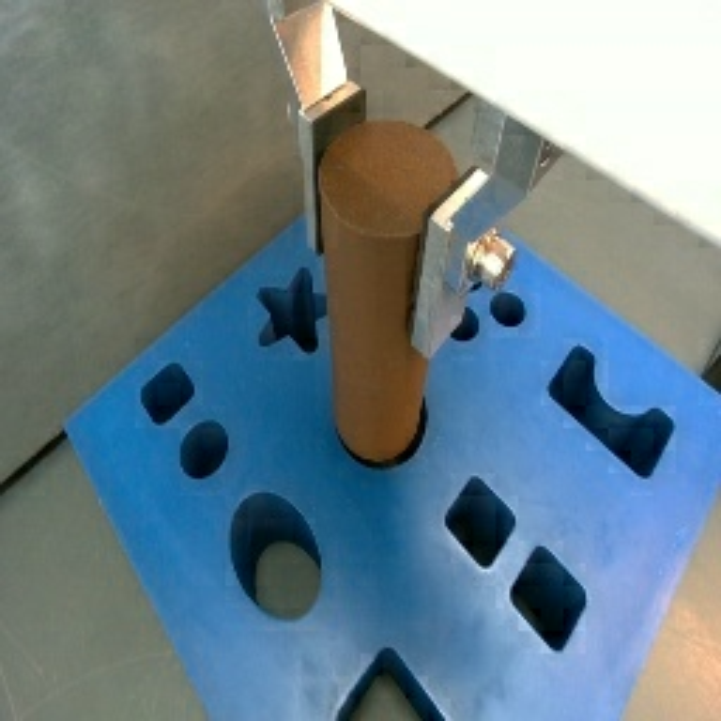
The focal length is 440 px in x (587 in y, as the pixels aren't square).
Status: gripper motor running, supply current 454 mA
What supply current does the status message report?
454 mA
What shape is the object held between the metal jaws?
It is a long cylinder with a flat, round top.
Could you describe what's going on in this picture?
A metal gripper is holding a brown cylinder upright at a round hole in a blue board. The board has other cutouts in various shapes, including a star and an oval, and it rests on a grey surface.
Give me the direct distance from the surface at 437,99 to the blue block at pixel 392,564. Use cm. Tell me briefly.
My estimate is 33.2 cm.
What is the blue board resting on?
The blue board is resting on a grey surface.
